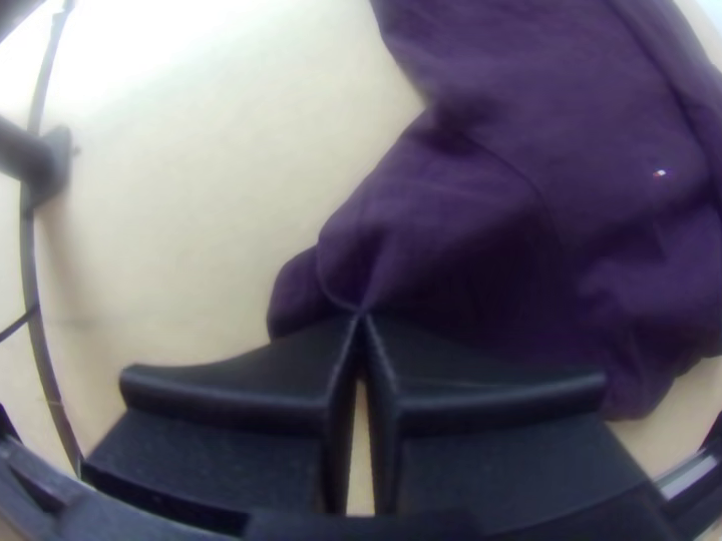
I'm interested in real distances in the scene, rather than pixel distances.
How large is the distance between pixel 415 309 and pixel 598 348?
99mm

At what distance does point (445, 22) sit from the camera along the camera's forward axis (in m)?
0.147

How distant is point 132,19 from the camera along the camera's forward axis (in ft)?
0.482

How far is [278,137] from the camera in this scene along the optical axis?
0.141 meters

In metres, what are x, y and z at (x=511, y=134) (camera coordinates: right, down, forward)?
(0.069, -0.061, 0.138)

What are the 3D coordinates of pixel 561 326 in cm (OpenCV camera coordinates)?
(8.6, 2.6, 13.1)

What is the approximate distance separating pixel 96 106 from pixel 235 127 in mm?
102

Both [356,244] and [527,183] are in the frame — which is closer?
[356,244]

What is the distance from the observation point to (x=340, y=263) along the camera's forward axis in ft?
0.359

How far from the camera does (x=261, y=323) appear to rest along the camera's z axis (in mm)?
134

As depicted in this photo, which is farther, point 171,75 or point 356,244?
point 171,75

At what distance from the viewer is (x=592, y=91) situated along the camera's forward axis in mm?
153

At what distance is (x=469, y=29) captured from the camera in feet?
0.484

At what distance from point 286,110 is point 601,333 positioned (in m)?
0.181

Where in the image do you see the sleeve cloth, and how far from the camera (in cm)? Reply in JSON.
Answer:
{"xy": [425, 231], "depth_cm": 11.6}

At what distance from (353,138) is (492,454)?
13.3 cm

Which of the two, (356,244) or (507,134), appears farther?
(507,134)

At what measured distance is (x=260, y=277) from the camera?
0.446 feet
